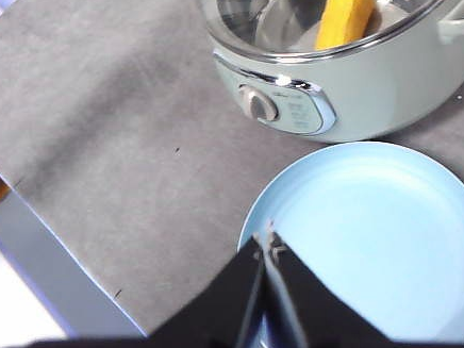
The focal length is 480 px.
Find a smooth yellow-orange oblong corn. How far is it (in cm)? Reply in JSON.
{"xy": [350, 0], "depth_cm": 41.9}
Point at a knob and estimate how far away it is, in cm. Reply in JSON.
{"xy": [259, 106], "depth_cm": 39.7}
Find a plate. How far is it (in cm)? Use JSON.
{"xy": [381, 221], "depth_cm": 39.7}
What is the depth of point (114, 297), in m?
0.457
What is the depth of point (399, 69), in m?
0.353
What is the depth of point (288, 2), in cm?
49.4
